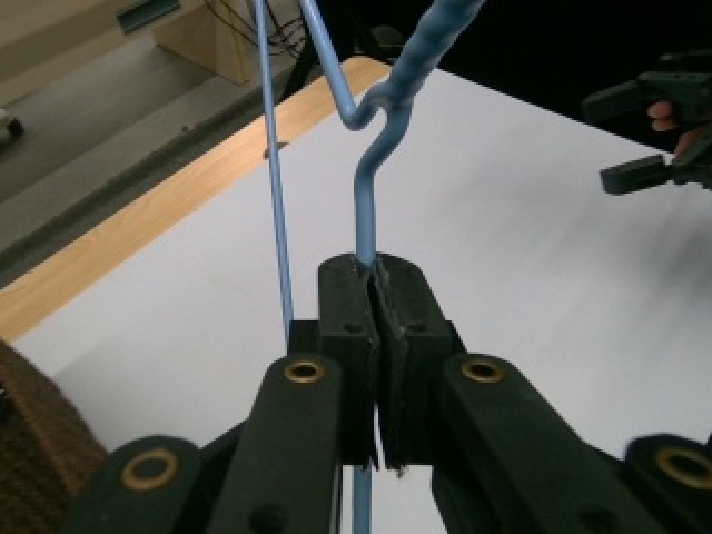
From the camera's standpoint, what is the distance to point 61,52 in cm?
123.7

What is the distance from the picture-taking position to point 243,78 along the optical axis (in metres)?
1.739

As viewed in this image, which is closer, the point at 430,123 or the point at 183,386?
the point at 183,386

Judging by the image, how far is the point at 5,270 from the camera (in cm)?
130.4

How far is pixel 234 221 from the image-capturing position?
1.716 feet

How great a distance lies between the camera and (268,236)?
507 mm

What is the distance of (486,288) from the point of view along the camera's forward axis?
18.15 inches

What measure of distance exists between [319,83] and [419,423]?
27.31 inches

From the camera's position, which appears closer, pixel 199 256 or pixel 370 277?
pixel 370 277

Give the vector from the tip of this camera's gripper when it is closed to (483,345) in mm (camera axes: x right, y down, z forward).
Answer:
(109, 60, 310)

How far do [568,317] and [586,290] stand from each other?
0.119ft

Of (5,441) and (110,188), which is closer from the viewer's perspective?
(5,441)

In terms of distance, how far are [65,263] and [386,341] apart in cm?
54.2

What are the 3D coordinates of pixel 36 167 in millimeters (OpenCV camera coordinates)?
(-1052, -327, 1502)

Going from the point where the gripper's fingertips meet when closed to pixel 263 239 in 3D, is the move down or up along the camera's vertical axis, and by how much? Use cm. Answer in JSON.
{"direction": "up", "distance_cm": 3.7}

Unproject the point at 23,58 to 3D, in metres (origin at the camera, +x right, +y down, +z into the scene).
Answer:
(-0.862, -0.540, 1.176)

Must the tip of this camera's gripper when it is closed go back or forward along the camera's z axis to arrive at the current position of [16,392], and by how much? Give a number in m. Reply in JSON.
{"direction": "forward", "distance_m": 0.162}

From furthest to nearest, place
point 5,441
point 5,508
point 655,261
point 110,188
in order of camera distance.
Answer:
point 110,188
point 655,261
point 5,441
point 5,508

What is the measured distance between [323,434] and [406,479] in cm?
33.2

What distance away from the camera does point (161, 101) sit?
1698 mm

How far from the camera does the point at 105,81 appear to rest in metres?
1.798

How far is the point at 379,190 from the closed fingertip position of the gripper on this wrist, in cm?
44.2

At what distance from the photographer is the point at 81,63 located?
1295 millimetres

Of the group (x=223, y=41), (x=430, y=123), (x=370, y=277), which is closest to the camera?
(x=370, y=277)

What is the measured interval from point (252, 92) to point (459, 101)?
1.264 meters

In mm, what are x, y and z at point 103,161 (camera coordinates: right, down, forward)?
(-822, -344, 1504)
